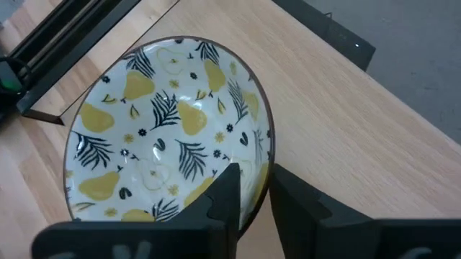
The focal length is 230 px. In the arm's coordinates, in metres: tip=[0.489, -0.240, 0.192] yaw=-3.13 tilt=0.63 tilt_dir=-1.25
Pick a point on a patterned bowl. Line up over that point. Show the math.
Patterned bowl: pixel (173, 119)
Where the gripper would land: (263, 175)
Error right in the picture ≈ -0.057 m
Error up in the picture ≈ 0.036 m
Picture right, in the arm's axes = (cos(yaw), sin(yaw)) = (cos(-3.13), sin(-3.13)) = (-1.000, -0.012)
Picture up, in the arm's axes = (-sin(yaw), cos(yaw)) = (0.012, -1.000)
Move = error right · picture right + error up · picture up = -0.057 · (-1.000, -0.012) + 0.036 · (0.012, -1.000) = (0.057, -0.035) m
New position = tip + move = (0.489, -0.240) + (0.057, -0.035) = (0.546, -0.275) m
Distance to move = √(0.057² + (-0.035)²) = 0.067 m
Lined up before moving (within 0.02 m)? 0.067 ≥ 0.02, so no
